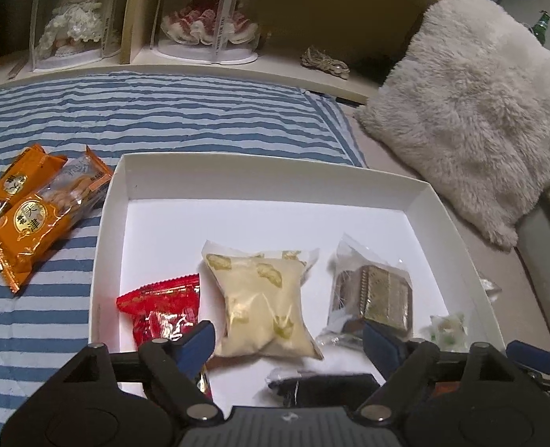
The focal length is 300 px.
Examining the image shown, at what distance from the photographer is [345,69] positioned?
53.7 cm

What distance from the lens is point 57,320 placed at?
0.525ft

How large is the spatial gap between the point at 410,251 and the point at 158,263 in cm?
25.6

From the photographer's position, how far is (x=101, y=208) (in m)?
0.23

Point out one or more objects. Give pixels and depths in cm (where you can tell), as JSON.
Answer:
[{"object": "clear-wrapped brown pastry", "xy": [376, 292]}, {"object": "cream packet", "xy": [261, 301], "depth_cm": 18.3}, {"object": "white box", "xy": [273, 170], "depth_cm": 26.3}, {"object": "red packet", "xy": [163, 308], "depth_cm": 17.1}, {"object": "fluffy pillow", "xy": [479, 100], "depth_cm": 32.2}, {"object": "striped blanket", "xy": [171, 115], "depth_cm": 31.8}]

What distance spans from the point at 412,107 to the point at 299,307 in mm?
370

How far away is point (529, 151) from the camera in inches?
12.21

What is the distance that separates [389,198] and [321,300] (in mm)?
159

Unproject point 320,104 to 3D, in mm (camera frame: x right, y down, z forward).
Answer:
(70, -195, 446)

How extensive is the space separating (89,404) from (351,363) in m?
0.20

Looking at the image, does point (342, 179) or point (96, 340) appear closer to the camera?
point (96, 340)

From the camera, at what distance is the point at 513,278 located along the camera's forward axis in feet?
1.24

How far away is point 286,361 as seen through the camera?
19.2 cm

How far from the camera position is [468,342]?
23.5 cm

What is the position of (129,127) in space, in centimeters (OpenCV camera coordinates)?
(-16.2, -11.1, 29.0)

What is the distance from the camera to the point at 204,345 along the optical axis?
12.0cm

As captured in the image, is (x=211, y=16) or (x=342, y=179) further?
(x=211, y=16)

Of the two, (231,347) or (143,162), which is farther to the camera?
(143,162)
